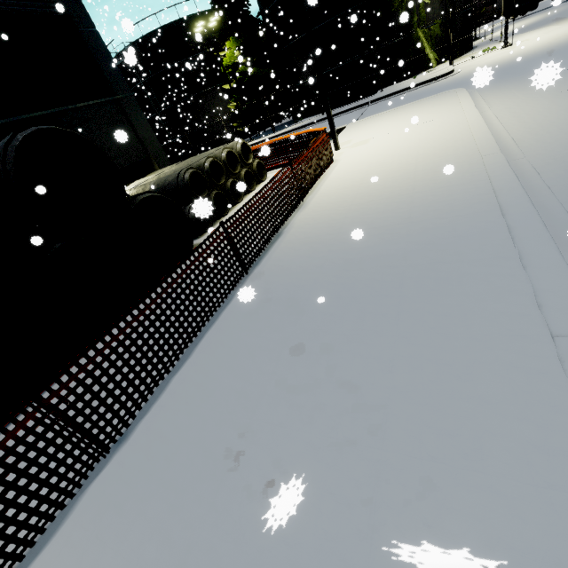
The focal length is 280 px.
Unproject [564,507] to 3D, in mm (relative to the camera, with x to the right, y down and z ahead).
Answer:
(1621, 1288, 1639)

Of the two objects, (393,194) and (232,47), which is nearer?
(393,194)

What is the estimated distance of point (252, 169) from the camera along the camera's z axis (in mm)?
11609

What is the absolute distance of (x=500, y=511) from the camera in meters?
1.72

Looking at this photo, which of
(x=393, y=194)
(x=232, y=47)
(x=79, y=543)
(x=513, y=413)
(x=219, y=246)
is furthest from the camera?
(x=232, y=47)

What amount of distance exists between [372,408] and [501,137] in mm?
7908

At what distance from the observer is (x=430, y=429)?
2215mm

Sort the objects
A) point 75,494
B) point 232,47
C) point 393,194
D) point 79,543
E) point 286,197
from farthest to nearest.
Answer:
point 232,47
point 286,197
point 393,194
point 75,494
point 79,543

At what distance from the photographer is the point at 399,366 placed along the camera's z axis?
107 inches

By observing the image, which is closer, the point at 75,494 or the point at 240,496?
the point at 240,496

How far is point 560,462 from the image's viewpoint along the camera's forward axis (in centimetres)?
179

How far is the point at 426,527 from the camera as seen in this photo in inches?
70.2

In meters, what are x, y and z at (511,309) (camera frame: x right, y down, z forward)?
(2.24, 0.25, 2.79)

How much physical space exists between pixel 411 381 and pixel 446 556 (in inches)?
94.9

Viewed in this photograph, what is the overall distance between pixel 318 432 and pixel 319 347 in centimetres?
98

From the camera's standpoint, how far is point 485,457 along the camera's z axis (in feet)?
6.39

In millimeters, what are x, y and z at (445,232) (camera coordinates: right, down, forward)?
(2397, -759, 4227)

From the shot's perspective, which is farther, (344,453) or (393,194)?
(393,194)

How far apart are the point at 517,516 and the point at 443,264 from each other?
267 cm

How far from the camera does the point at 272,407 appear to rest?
2855 mm

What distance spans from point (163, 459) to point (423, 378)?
103 inches

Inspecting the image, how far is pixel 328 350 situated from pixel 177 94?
3779 cm

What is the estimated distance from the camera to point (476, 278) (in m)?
3.28
